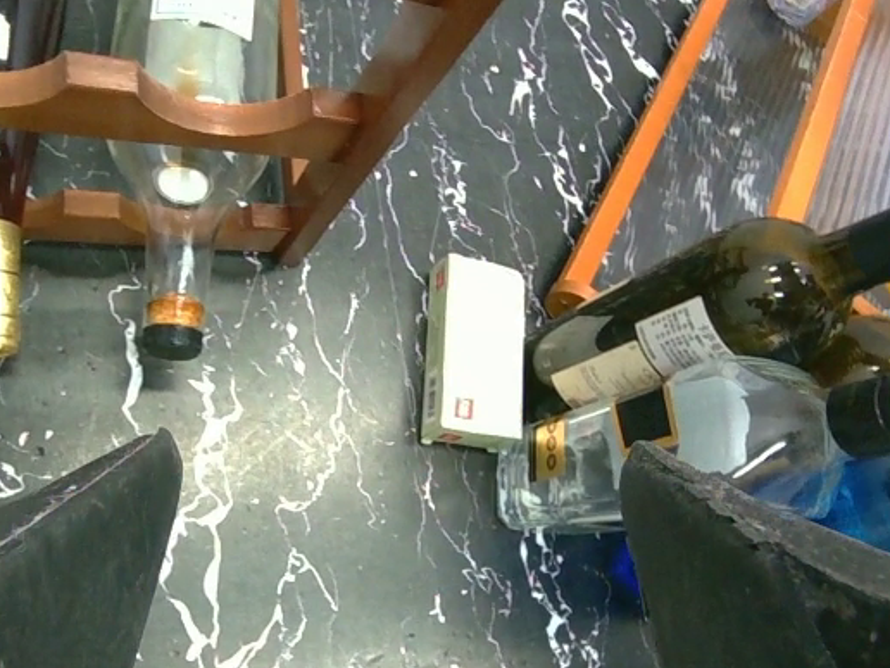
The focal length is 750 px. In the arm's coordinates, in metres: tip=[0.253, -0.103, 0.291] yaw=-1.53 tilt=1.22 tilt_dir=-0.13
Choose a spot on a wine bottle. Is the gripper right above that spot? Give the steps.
Wine bottle: at (745, 296)
Where the gripper would land: (179, 533)
Offset right in the picture ≈ 0.206 m
Offset up in the picture ≈ 0.096 m
Picture right, in the arm's axes = (cos(yaw), sin(yaw)) = (cos(-1.53), sin(-1.53)) = (0.041, -0.999)
Picture up, in the arm's axes = (-sin(yaw), cos(yaw)) = (0.999, 0.041)
Move = offset right × picture right + offset up × picture up = 0.206 × (0.041, -0.999) + 0.096 × (0.999, 0.041) = (0.104, -0.202) m
New position = tip + move = (0.253, -0.103) + (0.104, -0.202) = (0.357, -0.305) m
Length of the move = √(0.104² + (-0.202)²) = 0.227 m
Lined up (within 0.02 m)? 0.227 ≥ 0.02, so no
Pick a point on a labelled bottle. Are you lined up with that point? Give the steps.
Labelled bottle: at (751, 425)
Where the gripper would land: (179, 533)
Offset right in the picture ≈ 0.195 m
Offset up in the picture ≈ 0.036 m
Picture right, in the arm's axes = (cos(yaw), sin(yaw)) = (cos(-1.53), sin(-1.53)) = (0.041, -0.999)
Picture up, in the arm's axes = (-sin(yaw), cos(yaw)) = (0.999, 0.041)
Move = offset right × picture right + offset up × picture up = 0.195 × (0.041, -0.999) + 0.036 × (0.999, 0.041) = (0.044, -0.193) m
New position = tip + move = (0.253, -0.103) + (0.044, -0.193) = (0.297, -0.296) m
Length of the move = √(0.044² + (-0.193)²) = 0.198 m
Lined up (within 0.02 m)? 0.198 ≥ 0.02, so no
